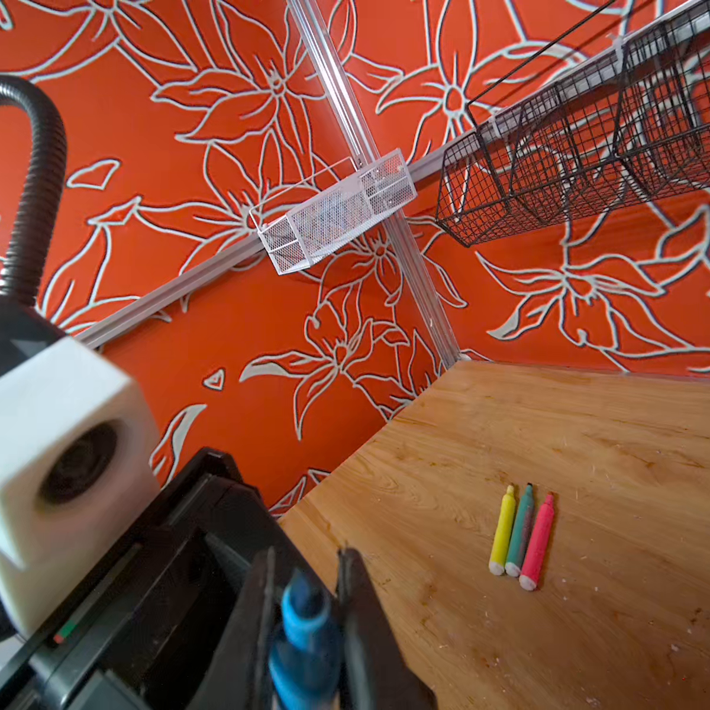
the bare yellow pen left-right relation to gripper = right
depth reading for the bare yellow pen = 440 millimetres
